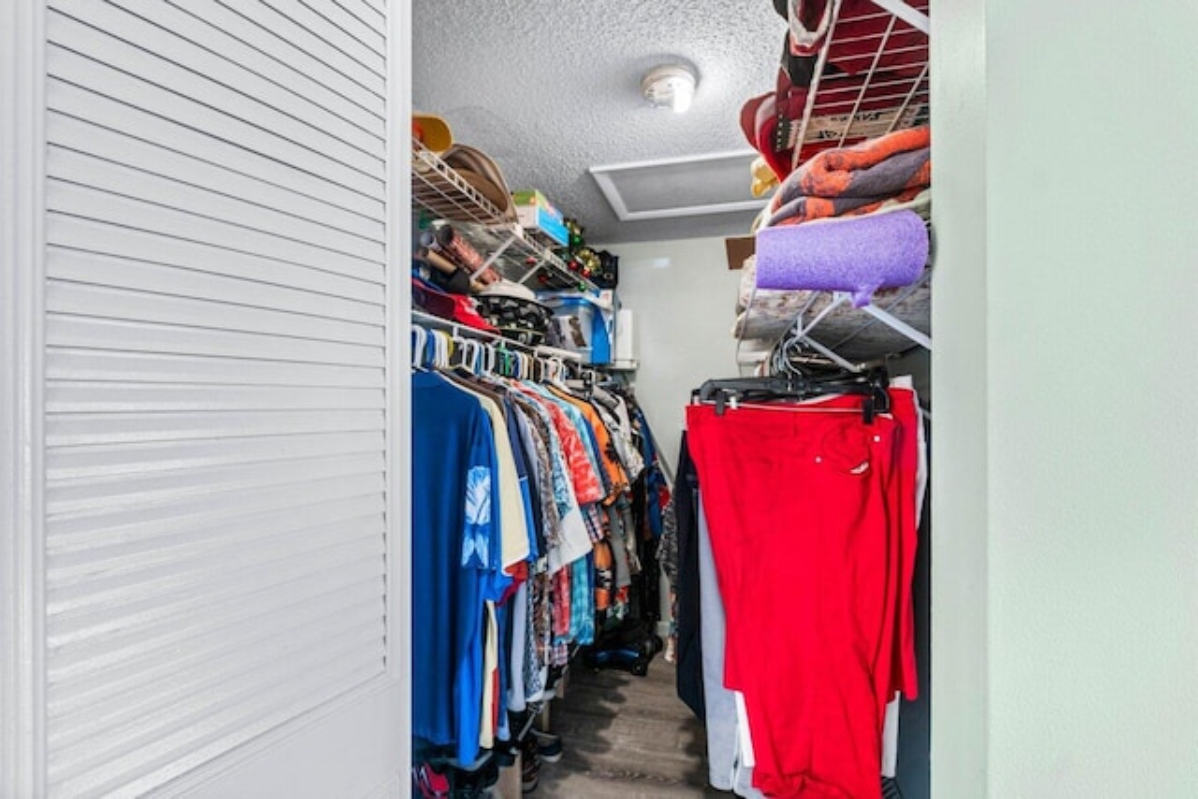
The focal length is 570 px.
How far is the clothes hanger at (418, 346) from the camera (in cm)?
153.4
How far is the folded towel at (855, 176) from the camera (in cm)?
84.5
